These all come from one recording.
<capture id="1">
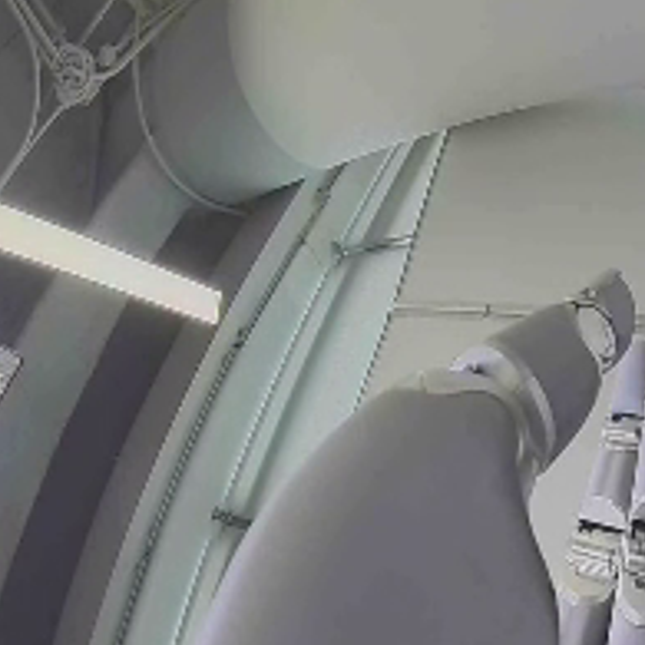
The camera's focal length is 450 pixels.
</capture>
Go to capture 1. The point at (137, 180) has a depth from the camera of 1.99 m.
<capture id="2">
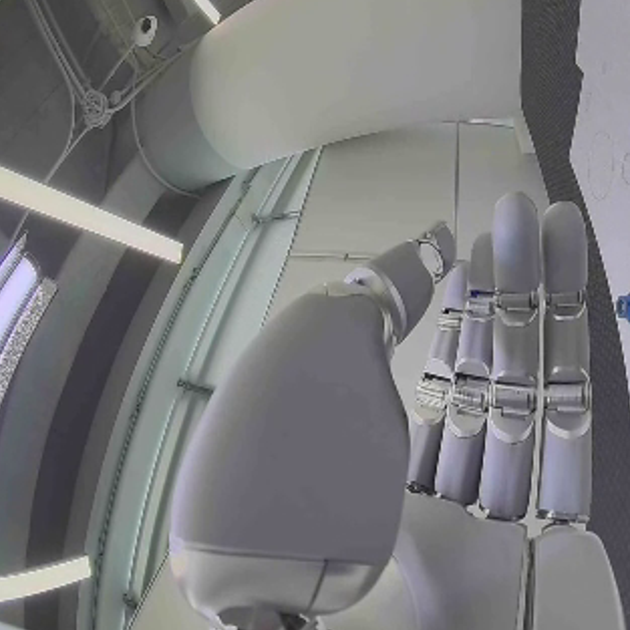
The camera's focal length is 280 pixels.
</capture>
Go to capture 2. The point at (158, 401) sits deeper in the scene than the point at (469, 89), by 0.46 m.
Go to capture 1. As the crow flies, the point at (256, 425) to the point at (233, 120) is 0.97 m.
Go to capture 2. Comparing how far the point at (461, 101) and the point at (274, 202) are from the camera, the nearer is the point at (461, 101).
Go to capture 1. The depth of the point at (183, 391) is 1.63 m.
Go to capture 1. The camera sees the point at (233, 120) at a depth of 1.89 m.
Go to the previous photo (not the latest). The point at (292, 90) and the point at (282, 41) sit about 0.17 m from each other.
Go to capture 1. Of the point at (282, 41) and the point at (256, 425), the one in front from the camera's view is the point at (282, 41).
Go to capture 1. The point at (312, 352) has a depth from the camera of 1.86 m.
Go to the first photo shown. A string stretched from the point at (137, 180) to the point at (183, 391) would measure 0.84 m.
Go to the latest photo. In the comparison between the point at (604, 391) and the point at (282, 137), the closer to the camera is the point at (604, 391).
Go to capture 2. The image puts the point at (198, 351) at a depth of 1.65 m.
